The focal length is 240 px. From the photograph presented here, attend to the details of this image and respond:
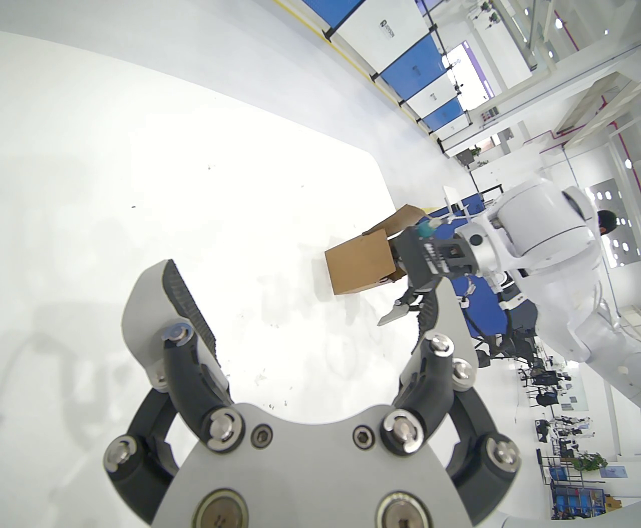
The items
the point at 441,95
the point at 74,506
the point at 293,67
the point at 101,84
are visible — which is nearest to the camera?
the point at 74,506

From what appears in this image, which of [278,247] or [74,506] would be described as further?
[278,247]

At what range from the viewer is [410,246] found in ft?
0.852

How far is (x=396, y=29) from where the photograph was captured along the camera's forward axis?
10.258 feet

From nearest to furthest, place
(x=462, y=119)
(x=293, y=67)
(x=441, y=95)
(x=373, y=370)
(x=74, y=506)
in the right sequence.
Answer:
(x=74, y=506) → (x=373, y=370) → (x=293, y=67) → (x=441, y=95) → (x=462, y=119)

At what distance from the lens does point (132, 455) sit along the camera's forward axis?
0.059 metres

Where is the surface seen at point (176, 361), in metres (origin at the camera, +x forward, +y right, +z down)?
(0.071, -0.041, 0.027)

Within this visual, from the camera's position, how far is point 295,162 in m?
0.448

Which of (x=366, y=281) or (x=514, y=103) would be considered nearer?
(x=366, y=281)

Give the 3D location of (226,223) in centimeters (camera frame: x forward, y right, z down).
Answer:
(29.9, -10.7, -5.9)

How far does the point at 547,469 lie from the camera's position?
493.3 cm

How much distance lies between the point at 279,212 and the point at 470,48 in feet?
20.768

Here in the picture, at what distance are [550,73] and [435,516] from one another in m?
7.481

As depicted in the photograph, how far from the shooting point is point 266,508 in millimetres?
46

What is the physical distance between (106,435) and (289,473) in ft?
0.664

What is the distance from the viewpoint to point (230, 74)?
149.9 centimetres

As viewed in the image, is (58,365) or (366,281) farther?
(366,281)

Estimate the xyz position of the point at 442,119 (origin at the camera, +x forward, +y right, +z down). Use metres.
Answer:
(5.074, 2.855, -3.323)

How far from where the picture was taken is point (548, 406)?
5589 millimetres

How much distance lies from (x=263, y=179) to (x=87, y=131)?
21.0 cm

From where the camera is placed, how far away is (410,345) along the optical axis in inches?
22.25

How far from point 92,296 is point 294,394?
23.3cm

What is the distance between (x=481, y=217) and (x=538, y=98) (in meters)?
7.026
